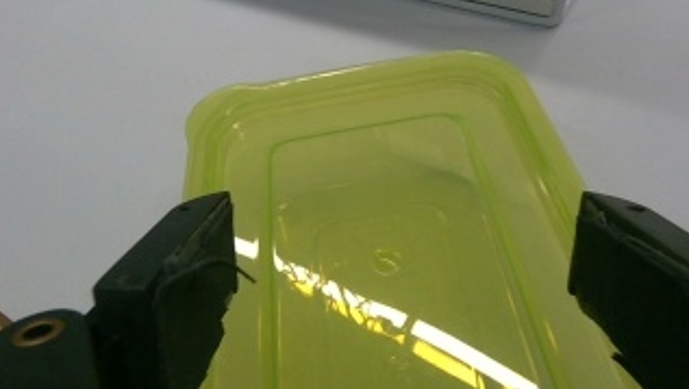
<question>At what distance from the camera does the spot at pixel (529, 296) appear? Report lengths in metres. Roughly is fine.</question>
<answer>That's 0.16 m.</answer>
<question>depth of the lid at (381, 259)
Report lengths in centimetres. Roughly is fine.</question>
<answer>18 cm, roughly.</answer>
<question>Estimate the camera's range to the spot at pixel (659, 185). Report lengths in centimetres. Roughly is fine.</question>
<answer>Estimated at 18 cm.</answer>
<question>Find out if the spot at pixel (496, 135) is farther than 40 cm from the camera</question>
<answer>No.</answer>
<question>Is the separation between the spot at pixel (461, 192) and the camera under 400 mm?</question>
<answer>Yes.</answer>
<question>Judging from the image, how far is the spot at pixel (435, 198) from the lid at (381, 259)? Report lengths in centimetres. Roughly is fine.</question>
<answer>I'd say 3 cm.</answer>
